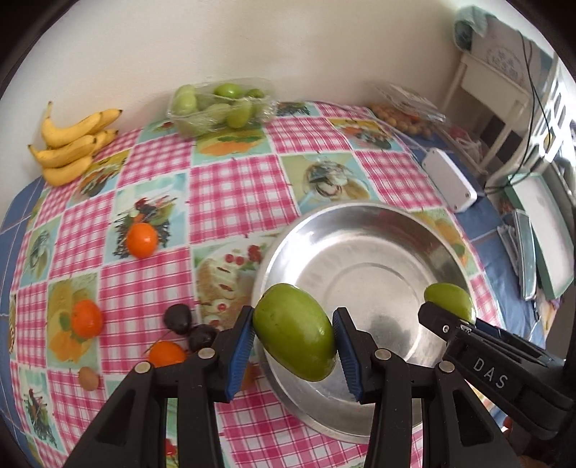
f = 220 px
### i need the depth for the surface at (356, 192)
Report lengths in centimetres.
27.3 centimetres or so.

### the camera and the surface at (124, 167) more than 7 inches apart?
Yes

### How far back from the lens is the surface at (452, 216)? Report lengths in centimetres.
The surface at (452, 216) sits about 28.0 centimetres away.

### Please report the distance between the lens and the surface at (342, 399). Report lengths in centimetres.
Around 15.7 centimetres.

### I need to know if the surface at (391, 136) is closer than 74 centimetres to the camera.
Yes

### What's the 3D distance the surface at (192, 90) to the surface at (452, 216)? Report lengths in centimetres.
About 47.0 centimetres, straight-line.

